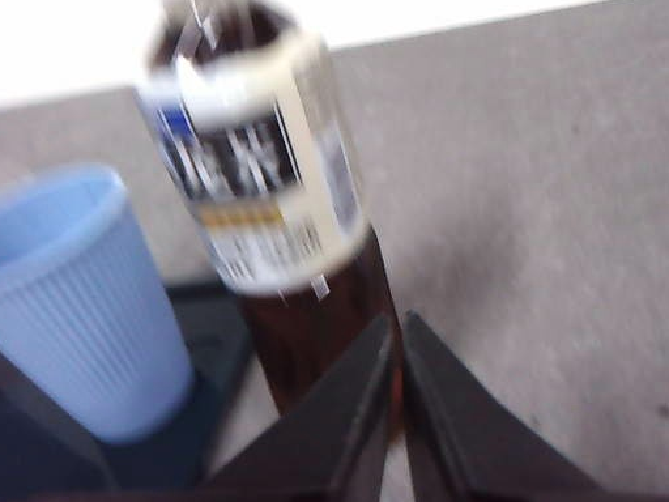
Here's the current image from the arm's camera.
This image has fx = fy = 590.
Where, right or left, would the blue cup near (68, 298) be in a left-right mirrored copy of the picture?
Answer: right
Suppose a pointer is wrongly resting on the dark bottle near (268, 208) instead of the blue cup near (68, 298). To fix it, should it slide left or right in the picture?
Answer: left
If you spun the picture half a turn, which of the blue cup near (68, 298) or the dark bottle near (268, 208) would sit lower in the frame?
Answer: the dark bottle
